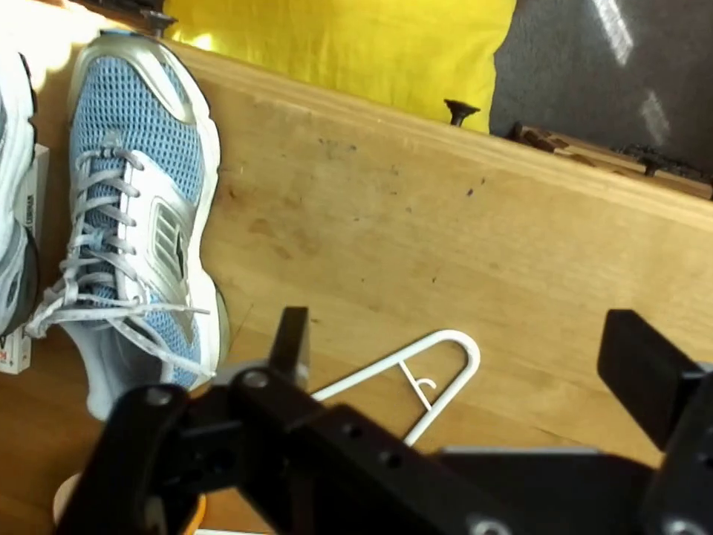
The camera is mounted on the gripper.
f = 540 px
Query: distance from camera to the tabletop at x=540, y=244?
A) 54.5 centimeters
B) 18.1 centimeters
C) 26.1 centimeters
D) 37.7 centimeters
Result: D) 37.7 centimeters
Query: Depth reading at pixel x=416, y=56?
A) 135.2 centimeters
B) 56.5 centimeters
C) 87.4 centimeters
D) 36.5 centimeters
Result: B) 56.5 centimeters
Query: Tell me how far into the scene pixel x=166, y=150 sits, measured from the camera.
A) 19.4 centimeters
B) 34.5 centimeters
Result: B) 34.5 centimeters
Query: What's the depth of pixel x=290, y=255 in this frame?
A) 12.8 centimeters
B) 22.9 centimeters
C) 73.9 centimeters
D) 41.1 centimeters
Result: D) 41.1 centimeters
Query: I want to know how far pixel x=404, y=345 is from the camera.
A) 42.0 centimeters
B) 27.4 centimeters
Result: A) 42.0 centimeters
